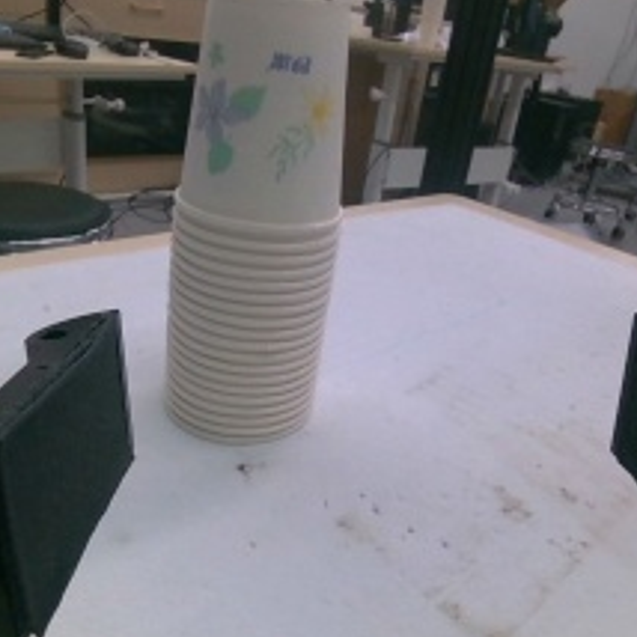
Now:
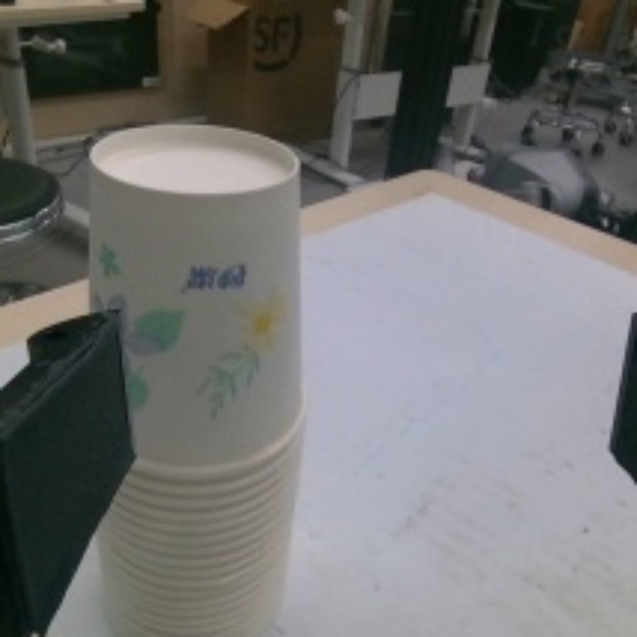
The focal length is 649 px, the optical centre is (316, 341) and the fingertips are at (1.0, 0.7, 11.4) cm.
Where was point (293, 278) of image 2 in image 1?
[340, 84]
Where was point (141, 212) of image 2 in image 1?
[244, 16]
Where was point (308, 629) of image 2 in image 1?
[330, 435]
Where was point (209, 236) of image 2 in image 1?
[287, 29]
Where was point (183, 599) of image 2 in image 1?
[227, 362]
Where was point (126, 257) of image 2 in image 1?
[228, 48]
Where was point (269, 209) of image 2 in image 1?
[330, 17]
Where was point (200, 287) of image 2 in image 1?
[279, 69]
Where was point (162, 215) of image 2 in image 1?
[258, 15]
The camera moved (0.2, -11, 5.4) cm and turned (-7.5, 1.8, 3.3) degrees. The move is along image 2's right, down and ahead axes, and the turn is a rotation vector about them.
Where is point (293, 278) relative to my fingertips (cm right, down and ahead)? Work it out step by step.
Same point in image 1: (340, 84)
Lens distortion: small
Without the rotation = (340, 84) rotated by (7.5, -1.8, -3.3) degrees = (302, -21)
Disparity in y = -21 - 278 = -299 px
Pixels from centre = -21 - 341 = -362 px
Depth = (focal length · move down - pixels from centre · move ahead) / disparity = (649 · (-11) - (-362) · 5.4) / (-299) = (-7139 - (-1954.8)) / (-299) = -5184.2 / (-299) = 17.3 cm
Right of the camera = (x - centre x) · depth / focal length = (293 - 316) · 17.3 / 649 = -0.6 cm
Down from the camera = (y - centre y) · depth / focal length = (278 - 341) · 17.3 / 649 = -1.7 cm
Offset = (right, down, depth) - fingertips = (-0.6, -1.7, 17.3) - (1.0, 0.7, 11.4) = (-1.6, -2.4, 5.9) cm
Is that point where the fingertips would close? no
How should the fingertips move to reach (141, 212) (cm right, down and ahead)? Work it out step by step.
Same point in image 1: (244, 16)
Lens distortion: small
Without the rotation = (244, 16) rotated by (7.5, -1.8, -3.3) degrees = (194, -94)
Disparity in y = -94 - 212 = -306 px
Pixels from centre = -94 - 341 = -435 px
Depth = (focal length · move down - pixels from centre · move ahead) / disparity = (649 · (-11) - (-435) · 5.4) / (-306) = (-7139 - (-2349)) / (-306) = -4790 / (-306) = 15.7 cm
Right of the camera = (x - centre x) · depth / focal length = (141 - 316) · 15.7 / 649 = -4.2 cm
Down from the camera = (y - centre y) · depth / focal length = (212 - 341) · 15.7 / 649 = -3.1 cm
Offset = (right, down, depth) - fingertips = (-4.2, -3.1, 15.7) - (1.0, 0.7, 11.4) = (-5.2, -3.8, 4.3) cm
Is that point where the fingertips would close? no
